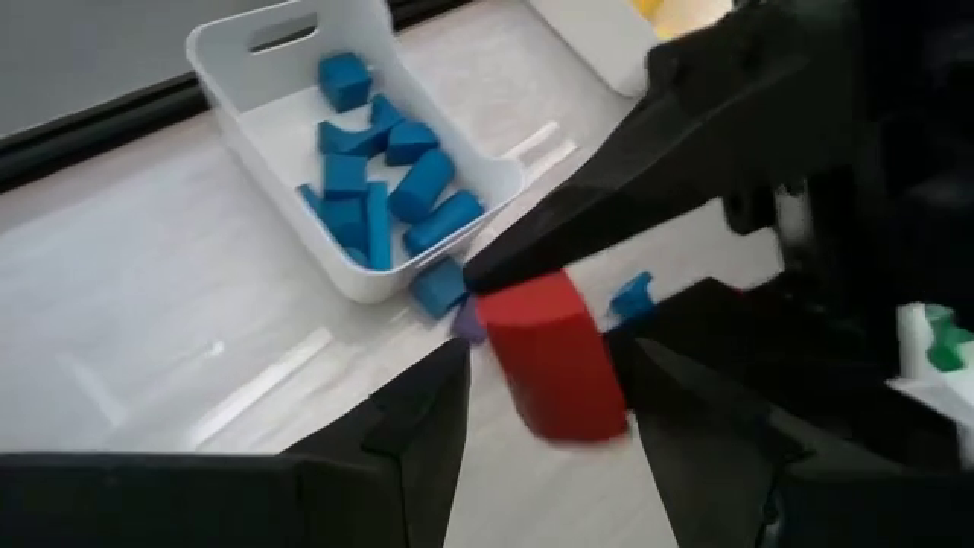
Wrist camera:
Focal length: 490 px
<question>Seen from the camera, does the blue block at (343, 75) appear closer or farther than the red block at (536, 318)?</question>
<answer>farther</answer>
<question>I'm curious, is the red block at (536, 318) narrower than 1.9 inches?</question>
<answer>Yes</answer>
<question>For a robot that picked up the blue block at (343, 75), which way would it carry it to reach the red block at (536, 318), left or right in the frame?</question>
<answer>right</answer>
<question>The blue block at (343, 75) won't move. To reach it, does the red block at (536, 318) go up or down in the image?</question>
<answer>up</answer>
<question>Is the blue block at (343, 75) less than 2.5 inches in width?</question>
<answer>Yes</answer>
